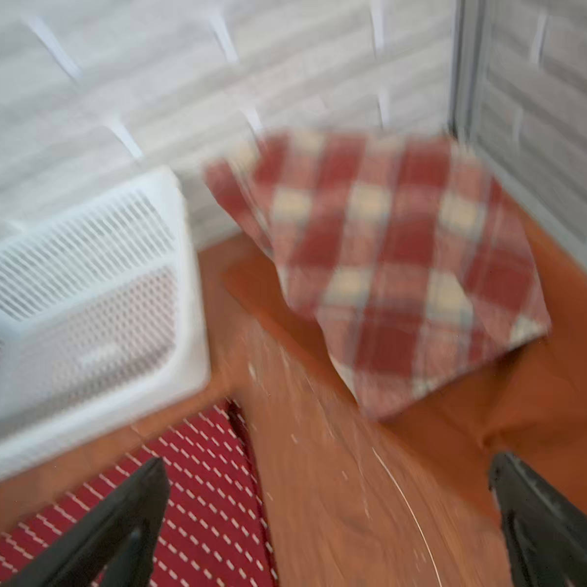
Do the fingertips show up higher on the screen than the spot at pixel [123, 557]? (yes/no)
Yes.
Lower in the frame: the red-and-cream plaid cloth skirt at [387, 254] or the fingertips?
In the frame, the fingertips appear lower than the red-and-cream plaid cloth skirt at [387, 254].
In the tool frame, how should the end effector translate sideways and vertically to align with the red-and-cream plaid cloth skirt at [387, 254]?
It's 44 millimetres right and 26 millimetres down in the gripper's frame.
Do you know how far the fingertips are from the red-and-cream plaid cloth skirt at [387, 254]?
It's 247 millimetres.
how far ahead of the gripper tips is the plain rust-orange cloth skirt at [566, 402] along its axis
139 millimetres forward.
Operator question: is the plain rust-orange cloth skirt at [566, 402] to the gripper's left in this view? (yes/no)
No.
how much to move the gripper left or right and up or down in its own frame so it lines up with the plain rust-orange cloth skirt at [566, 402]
The sideways and vertical offset from the gripper's axis to the plain rust-orange cloth skirt at [566, 402] is 182 millimetres right and 105 millimetres down.
